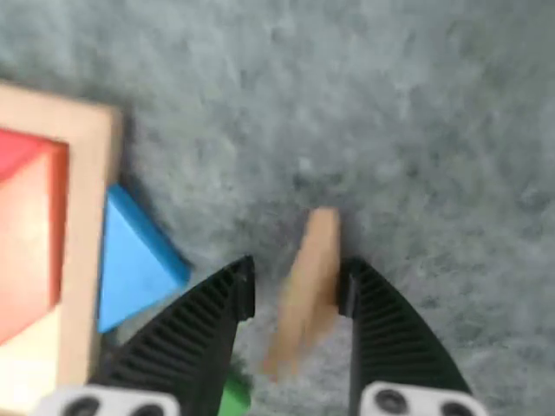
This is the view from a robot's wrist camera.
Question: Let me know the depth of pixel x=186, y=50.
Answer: Around 10.1cm

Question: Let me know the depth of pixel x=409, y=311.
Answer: Around 9.7cm

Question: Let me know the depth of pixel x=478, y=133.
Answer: Around 10.5cm

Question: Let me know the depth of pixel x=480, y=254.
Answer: Around 11.6cm

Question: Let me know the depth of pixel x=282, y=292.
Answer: Around 12.2cm

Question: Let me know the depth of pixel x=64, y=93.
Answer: Around 10.4cm

